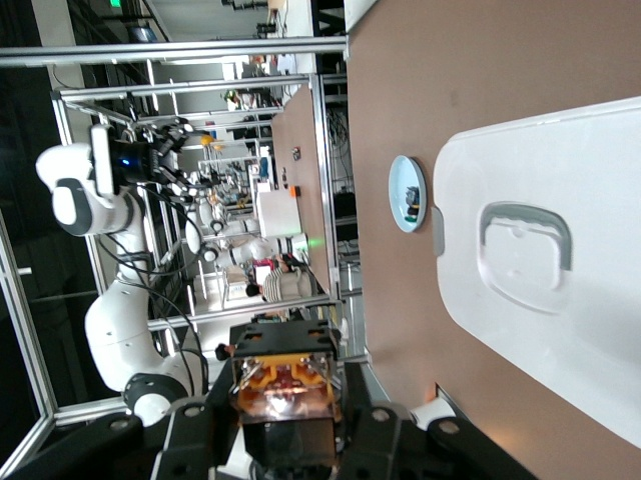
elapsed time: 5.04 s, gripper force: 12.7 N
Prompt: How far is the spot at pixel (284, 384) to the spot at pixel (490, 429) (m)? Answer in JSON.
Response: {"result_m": 0.741}

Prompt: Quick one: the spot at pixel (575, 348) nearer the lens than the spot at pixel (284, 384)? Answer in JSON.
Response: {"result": false}

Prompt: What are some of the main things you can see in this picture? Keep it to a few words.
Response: Robot arms, metal frames, tabletop, white lid, small round dish

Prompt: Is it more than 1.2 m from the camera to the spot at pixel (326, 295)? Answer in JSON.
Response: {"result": true}

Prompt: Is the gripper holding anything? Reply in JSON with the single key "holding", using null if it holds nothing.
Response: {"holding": null}

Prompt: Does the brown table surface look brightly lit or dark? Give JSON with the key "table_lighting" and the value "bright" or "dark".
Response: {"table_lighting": "bright"}

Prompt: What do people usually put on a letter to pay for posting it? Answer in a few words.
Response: A postage stamp

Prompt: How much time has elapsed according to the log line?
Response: The elapsed time is 5.04 s.

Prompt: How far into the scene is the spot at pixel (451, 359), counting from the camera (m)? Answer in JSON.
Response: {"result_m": 0.838}

